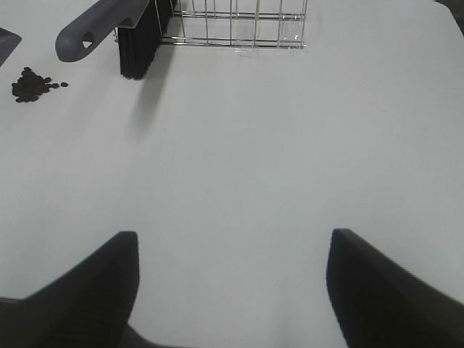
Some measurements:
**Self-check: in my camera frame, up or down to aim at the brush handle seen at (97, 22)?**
Up

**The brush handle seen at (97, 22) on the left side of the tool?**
Yes

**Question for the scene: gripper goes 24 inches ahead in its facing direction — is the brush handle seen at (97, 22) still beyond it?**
No

